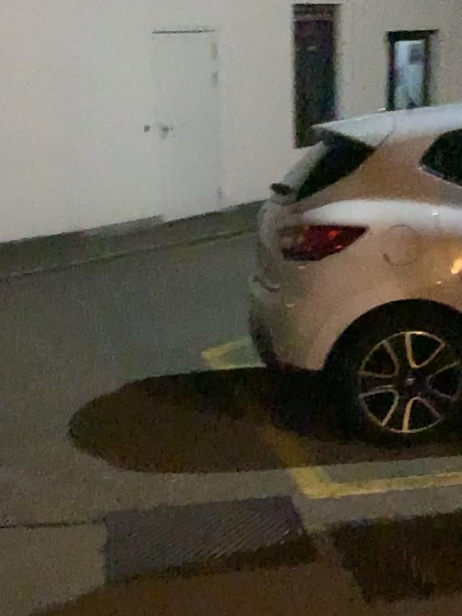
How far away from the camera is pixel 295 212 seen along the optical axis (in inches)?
191

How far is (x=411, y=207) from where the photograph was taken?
4.72 metres

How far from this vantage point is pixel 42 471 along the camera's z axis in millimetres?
4652

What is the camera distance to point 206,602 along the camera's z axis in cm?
335

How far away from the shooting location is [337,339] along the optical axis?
4668 mm

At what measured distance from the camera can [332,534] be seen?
12.4ft

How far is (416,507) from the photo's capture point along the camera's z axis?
3994mm

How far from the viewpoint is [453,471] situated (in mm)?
4375

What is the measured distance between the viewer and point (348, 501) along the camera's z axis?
161 inches
